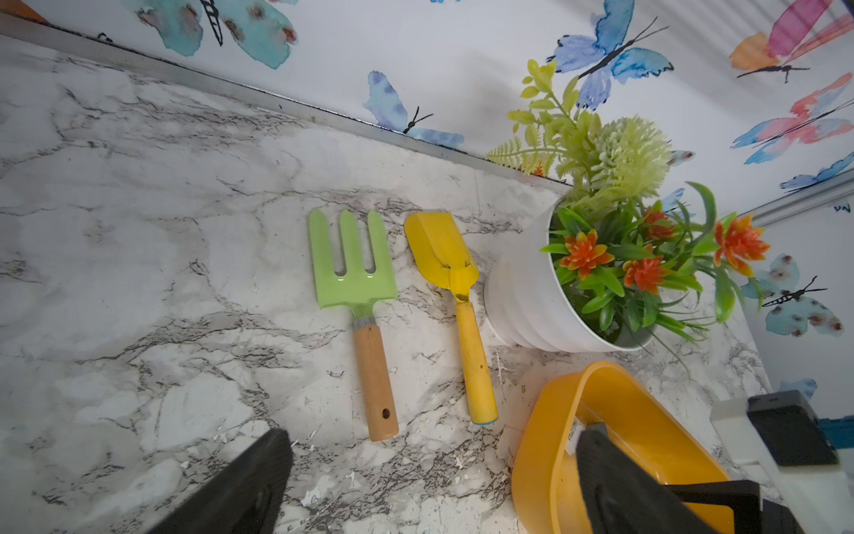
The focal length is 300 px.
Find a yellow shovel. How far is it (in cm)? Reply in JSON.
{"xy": [440, 251], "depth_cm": 29.5}
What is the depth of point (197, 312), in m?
0.219
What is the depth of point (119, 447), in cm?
18.2
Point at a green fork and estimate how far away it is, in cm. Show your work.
Pixel: (357, 288)
Endpoints: (344, 211), (380, 440)
Span in the image = sqrt((380 - 344)**2 + (440 - 211)**2) = 232 px
Real span ~ 18.9 cm
Depth = focal length * real span / span in the image = 300 * 18.9 / 232 = 24.4 cm
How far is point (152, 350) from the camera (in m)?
0.202
